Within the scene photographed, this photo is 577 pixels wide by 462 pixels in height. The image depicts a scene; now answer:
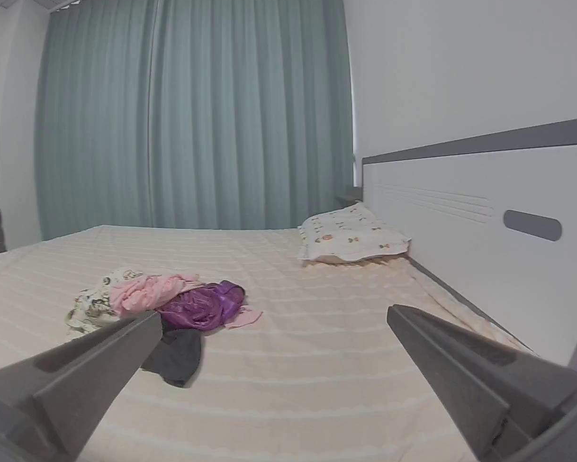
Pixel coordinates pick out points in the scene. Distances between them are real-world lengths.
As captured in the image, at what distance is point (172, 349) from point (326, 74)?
1982 millimetres

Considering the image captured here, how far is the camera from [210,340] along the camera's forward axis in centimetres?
52.7

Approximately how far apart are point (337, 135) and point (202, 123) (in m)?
1.08

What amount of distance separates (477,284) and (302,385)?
490mm

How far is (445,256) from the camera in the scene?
70.4 cm

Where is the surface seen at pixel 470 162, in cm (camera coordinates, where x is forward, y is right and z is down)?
(54.9, 48.3, -16.2)

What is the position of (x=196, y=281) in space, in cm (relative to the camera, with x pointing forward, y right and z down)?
(74.4, -28.7, 16.4)

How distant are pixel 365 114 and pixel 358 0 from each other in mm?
809

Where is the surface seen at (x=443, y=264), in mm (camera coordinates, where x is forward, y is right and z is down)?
(712, 483, 117)

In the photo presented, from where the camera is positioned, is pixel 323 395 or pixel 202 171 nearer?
pixel 323 395

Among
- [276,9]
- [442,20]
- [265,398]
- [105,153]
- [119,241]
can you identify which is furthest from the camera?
[105,153]

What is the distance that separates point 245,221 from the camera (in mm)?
1958

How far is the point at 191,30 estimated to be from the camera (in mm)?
1558

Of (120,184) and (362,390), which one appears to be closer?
(362,390)

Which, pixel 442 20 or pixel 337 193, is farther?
pixel 337 193

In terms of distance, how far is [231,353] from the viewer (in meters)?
0.50

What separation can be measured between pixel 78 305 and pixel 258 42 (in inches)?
81.19

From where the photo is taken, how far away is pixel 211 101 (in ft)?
5.65

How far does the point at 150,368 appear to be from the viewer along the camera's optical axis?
0.41m

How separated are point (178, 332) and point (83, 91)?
102.48 inches

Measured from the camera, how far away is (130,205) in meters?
1.93

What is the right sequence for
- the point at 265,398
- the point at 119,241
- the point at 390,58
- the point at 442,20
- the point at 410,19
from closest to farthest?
the point at 265,398, the point at 442,20, the point at 410,19, the point at 390,58, the point at 119,241

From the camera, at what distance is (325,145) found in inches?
72.04
